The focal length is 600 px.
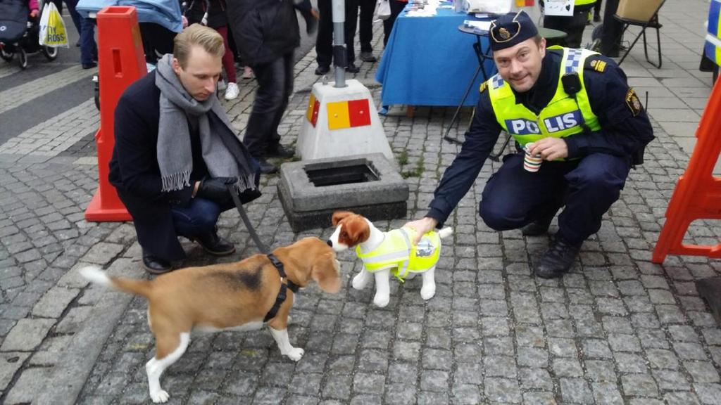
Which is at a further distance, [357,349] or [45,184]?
[45,184]

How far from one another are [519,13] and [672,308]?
1.86 meters

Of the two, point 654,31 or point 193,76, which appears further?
point 654,31

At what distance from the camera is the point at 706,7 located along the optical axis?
11969 mm

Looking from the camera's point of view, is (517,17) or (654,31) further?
(654,31)

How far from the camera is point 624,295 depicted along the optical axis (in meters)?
3.49

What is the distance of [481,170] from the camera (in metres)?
5.24

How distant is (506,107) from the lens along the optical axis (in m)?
3.48

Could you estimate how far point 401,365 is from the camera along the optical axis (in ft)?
9.81

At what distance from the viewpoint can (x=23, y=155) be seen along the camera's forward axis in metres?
5.84

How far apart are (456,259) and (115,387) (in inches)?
84.2

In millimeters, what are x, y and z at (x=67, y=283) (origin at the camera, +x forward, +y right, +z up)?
(3725, -1818, -505)

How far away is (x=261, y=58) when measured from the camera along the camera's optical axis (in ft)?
16.1

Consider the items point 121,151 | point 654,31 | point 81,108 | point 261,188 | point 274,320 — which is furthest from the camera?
point 654,31

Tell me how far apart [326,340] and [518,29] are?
6.31 ft

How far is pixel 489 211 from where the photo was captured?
12.2ft

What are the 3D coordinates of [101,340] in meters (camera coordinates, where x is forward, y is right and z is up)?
(3.19, -1.38, -0.74)

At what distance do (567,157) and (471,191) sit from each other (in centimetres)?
146

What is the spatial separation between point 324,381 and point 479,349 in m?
0.82

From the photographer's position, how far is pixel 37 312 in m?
3.46

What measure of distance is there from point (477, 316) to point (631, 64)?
6570 mm

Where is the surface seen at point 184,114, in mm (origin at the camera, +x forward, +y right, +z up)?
(3365, -986, 492)

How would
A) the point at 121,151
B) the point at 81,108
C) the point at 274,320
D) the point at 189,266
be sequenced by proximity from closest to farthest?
1. the point at 274,320
2. the point at 121,151
3. the point at 189,266
4. the point at 81,108
